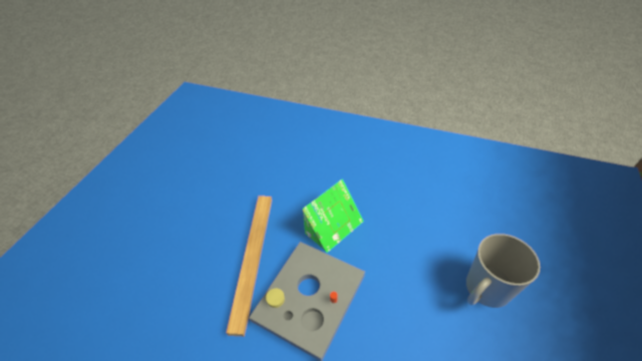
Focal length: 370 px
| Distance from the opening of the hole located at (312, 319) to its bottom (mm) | 12 millimetres |
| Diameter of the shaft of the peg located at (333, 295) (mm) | 11 millimetres |
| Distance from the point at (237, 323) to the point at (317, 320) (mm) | 114 millimetres |
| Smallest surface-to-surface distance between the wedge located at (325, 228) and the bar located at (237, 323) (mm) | 69 millimetres |
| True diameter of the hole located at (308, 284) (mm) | 35 millimetres |
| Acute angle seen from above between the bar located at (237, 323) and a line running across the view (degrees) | 86 degrees |
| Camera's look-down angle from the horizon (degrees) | 48 degrees |
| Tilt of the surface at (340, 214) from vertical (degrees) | 38 degrees |
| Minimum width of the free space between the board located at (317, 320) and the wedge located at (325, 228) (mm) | 10 millimetres |
